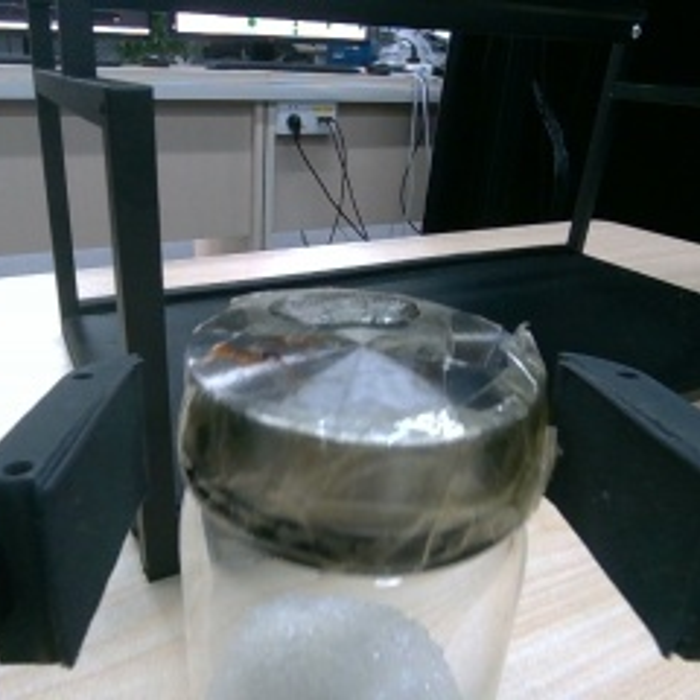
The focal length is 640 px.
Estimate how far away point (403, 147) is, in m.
1.679
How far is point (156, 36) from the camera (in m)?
1.687
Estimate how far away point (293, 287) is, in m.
0.394
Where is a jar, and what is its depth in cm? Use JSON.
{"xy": [363, 444], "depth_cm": 7.2}
